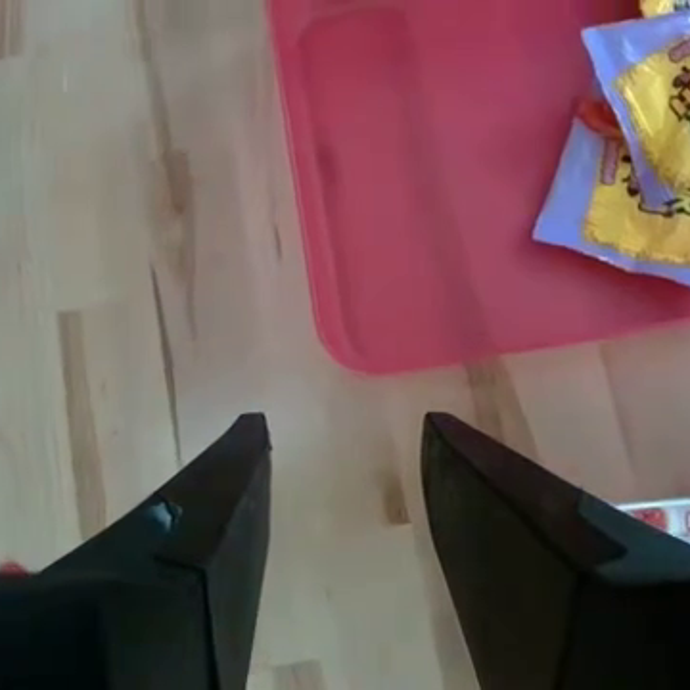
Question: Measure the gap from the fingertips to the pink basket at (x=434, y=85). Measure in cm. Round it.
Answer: 22 centimetres

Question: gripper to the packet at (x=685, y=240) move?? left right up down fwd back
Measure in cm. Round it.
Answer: Right 14 centimetres, up 1 centimetre and forward 14 centimetres

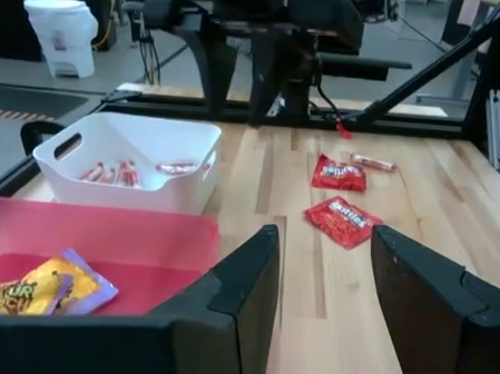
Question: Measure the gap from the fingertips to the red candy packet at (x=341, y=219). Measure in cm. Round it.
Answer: 36 centimetres

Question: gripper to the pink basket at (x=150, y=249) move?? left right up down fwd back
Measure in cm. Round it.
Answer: Left 16 centimetres, down 14 centimetres and forward 23 centimetres

